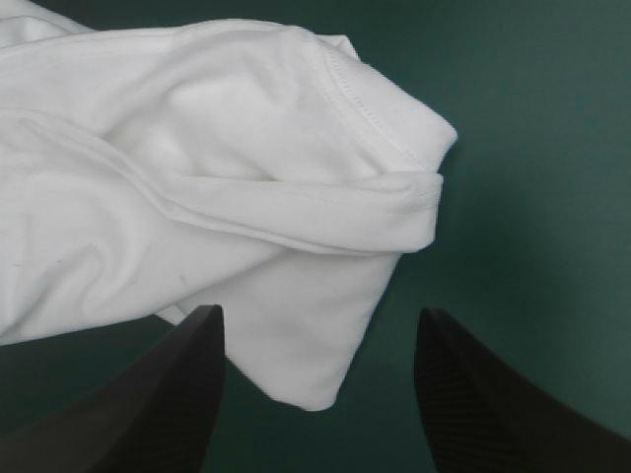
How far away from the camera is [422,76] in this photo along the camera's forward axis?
205 millimetres

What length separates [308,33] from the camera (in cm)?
21.0

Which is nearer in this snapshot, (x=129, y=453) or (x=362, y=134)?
(x=129, y=453)

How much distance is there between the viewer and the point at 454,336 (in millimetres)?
102

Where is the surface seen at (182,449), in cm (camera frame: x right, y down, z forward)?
(-2.4, 4.4, 9.1)

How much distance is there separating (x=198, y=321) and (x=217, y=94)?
5.24 inches

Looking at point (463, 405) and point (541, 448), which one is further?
point (463, 405)

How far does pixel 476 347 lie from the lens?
0.10 metres

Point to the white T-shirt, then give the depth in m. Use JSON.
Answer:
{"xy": [197, 197], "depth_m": 0.203}

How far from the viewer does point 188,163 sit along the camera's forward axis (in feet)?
0.73

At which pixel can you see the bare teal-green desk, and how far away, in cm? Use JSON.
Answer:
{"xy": [532, 149], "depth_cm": 19.3}

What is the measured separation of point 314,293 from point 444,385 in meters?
0.12

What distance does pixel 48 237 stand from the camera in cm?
22.4

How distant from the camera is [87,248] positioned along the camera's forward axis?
0.728 feet

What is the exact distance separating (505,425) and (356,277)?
140mm

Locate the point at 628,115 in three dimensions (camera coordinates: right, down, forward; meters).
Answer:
(0.116, -0.036, 0.181)

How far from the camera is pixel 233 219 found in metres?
0.20

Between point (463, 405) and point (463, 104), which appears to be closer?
point (463, 405)

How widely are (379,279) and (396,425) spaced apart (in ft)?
0.22
